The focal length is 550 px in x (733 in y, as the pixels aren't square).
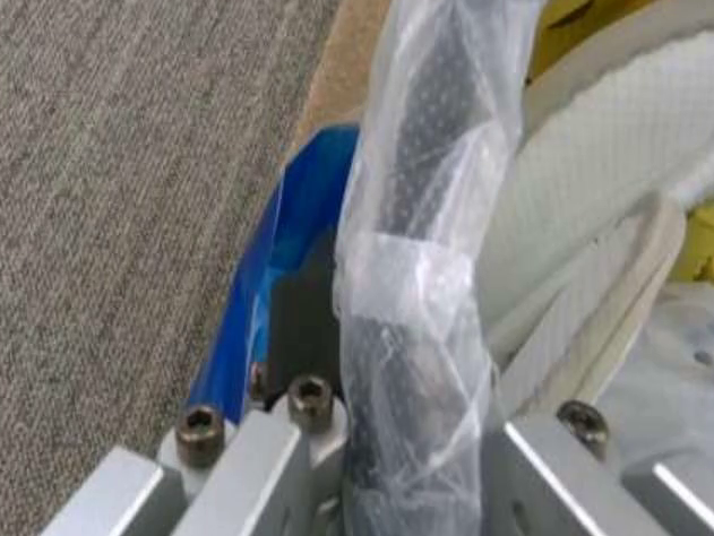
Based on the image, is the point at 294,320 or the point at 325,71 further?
the point at 325,71

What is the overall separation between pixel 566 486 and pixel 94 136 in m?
0.450

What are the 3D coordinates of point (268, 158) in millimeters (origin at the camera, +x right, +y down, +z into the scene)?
(-79, -73, 489)

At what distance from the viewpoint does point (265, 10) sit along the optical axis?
535 mm

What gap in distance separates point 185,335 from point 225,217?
8.5 cm

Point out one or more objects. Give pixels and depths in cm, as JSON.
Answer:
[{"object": "white slipper", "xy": [651, 138], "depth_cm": 17.9}]

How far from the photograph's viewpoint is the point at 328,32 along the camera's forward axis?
550 millimetres

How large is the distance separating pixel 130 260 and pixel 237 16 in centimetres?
21.3

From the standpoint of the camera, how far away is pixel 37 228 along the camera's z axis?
0.405 metres

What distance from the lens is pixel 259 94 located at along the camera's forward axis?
0.506m

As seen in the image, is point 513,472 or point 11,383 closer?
point 513,472

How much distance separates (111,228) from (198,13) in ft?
0.608

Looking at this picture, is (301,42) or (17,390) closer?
(17,390)

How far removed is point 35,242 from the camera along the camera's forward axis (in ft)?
1.318

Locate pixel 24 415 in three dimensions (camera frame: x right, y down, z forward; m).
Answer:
(-0.232, 0.078, 0.364)

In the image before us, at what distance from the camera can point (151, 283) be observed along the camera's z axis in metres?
0.423

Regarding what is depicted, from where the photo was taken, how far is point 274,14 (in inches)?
21.15

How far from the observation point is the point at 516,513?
0.094 meters
